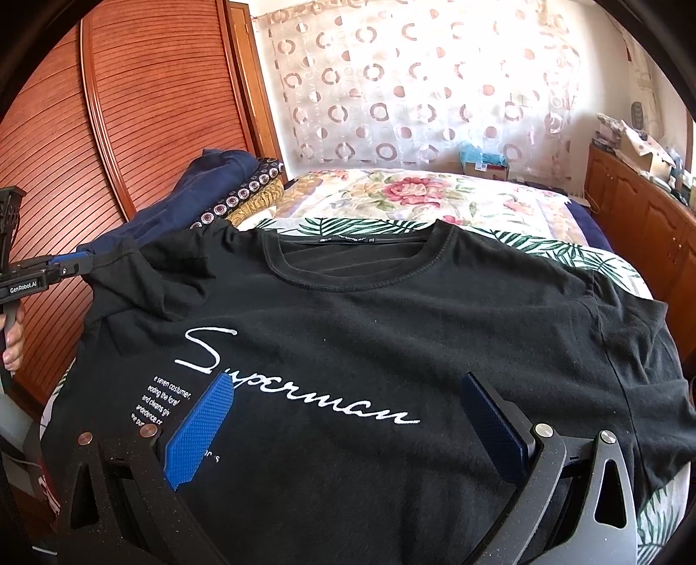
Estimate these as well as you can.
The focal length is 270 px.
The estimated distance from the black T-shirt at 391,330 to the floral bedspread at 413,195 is 36.4 in.
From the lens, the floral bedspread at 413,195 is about 38.5 in away.
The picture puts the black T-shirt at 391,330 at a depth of 7.2 in.
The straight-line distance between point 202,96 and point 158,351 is 42.2 in.
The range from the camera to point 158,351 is 7.4 in.
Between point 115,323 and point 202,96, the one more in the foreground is point 115,323.
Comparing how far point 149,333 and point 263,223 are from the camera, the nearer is point 149,333.
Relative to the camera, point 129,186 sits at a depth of 23.4 in.
